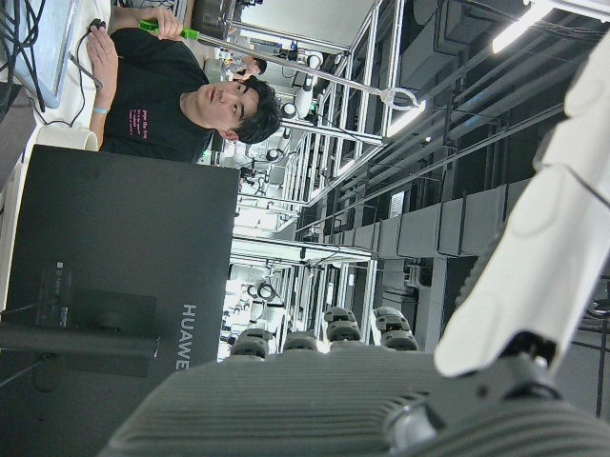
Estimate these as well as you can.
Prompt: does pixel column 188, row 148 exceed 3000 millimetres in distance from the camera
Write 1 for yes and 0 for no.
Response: 0

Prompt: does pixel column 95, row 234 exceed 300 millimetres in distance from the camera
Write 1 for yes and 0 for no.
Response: 1

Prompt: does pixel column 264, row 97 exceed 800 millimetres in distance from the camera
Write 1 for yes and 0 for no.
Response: 1

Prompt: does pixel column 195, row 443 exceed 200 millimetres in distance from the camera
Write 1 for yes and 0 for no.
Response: 0

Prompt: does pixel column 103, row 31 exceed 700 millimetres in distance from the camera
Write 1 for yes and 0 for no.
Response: 1

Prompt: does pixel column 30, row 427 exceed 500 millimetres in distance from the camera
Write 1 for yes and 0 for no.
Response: 1

